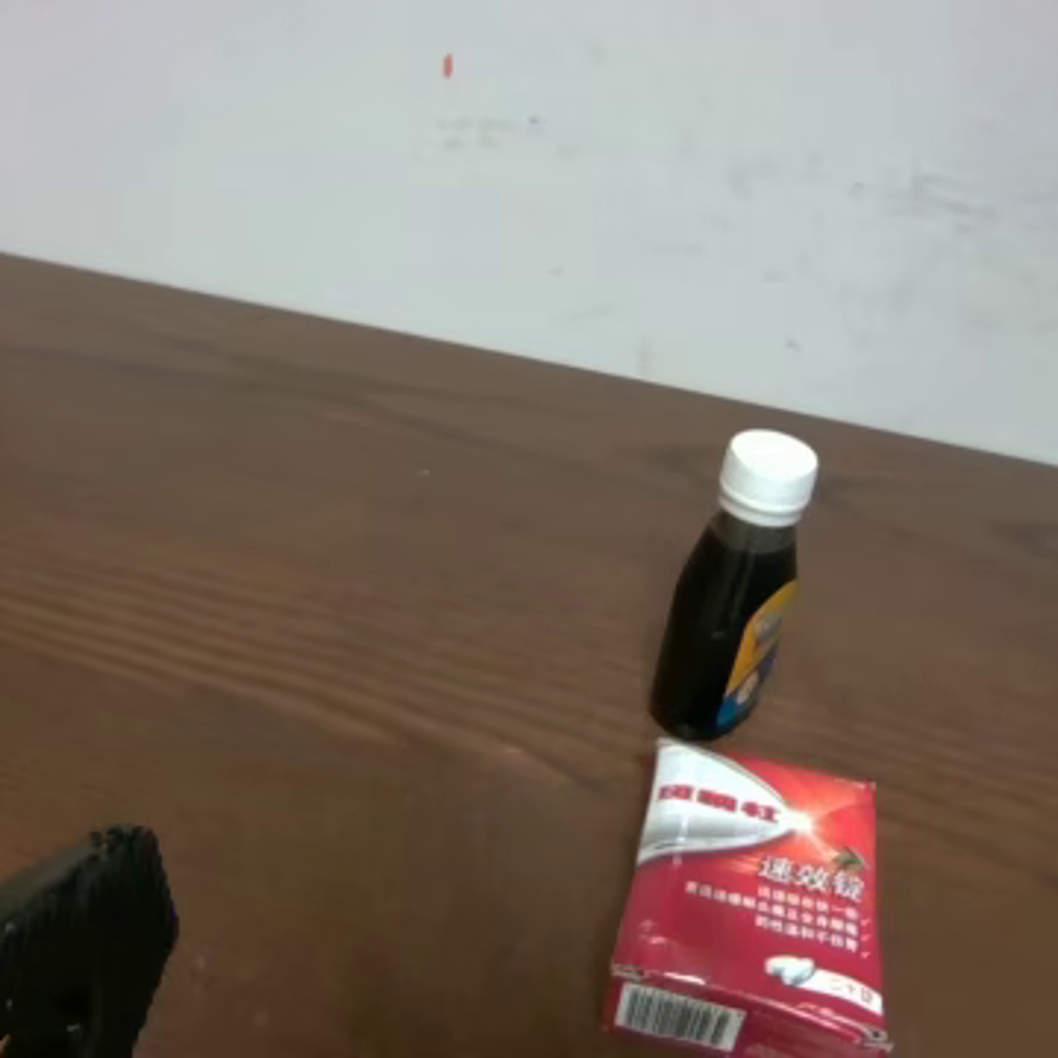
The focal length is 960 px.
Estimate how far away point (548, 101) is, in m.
0.530
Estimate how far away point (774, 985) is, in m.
0.232
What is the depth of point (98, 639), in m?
0.351
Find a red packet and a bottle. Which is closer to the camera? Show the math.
Red packet: pixel (747, 956), depth: about 23.7 cm
Bottle: pixel (733, 592), depth: about 32.1 cm
Compare the depths: 23.7 < 32.1
Answer: red packet
